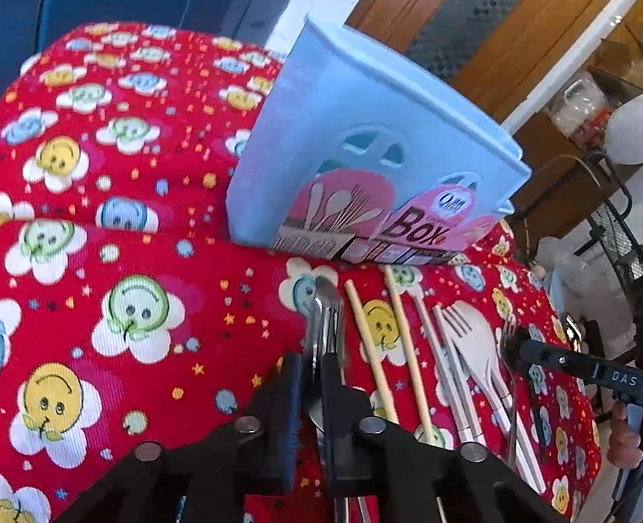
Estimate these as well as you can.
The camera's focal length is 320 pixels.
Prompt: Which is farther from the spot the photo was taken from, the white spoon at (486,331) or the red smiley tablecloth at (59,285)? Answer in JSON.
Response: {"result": "white spoon"}

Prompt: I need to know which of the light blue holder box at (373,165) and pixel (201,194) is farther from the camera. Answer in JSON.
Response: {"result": "pixel (201,194)"}

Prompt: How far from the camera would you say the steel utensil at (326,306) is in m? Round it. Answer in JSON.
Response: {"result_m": 0.12}

